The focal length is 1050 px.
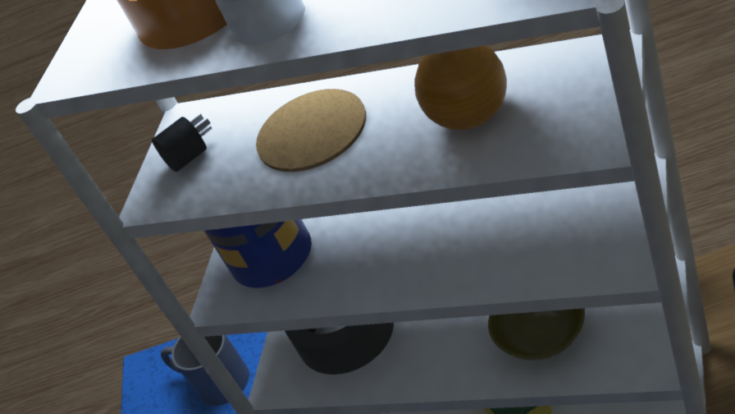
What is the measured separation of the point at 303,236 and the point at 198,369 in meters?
0.366

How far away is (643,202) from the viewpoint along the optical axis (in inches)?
31.42

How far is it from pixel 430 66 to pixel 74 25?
31.7cm

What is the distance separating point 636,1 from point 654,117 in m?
0.128

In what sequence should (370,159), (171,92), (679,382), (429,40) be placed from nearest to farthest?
(429,40) < (171,92) < (370,159) < (679,382)

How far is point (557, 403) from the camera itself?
1.026 metres

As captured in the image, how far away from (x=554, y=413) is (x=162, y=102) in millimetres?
549

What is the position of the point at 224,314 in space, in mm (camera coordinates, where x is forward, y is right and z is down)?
(1033, -141, 105)

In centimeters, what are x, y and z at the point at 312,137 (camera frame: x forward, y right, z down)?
(93.0, -4.9, -6.1)

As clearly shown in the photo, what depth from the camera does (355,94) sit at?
0.961 metres

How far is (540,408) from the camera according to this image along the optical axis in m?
1.155

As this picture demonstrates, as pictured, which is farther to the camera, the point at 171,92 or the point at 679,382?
the point at 679,382

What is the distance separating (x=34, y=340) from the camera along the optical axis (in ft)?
8.730

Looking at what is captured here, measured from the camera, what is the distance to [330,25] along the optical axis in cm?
77.7

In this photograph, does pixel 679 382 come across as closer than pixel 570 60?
No

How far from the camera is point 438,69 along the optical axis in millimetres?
833

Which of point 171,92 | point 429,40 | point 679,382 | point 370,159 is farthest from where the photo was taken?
point 679,382

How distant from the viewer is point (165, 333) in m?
2.519

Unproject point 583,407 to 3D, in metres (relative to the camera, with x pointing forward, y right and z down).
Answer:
(1.171, 0.241, 0.223)

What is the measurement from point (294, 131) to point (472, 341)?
1.023 feet

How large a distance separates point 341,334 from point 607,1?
1.719ft

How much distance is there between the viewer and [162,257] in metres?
2.721

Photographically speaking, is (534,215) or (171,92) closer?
(171,92)
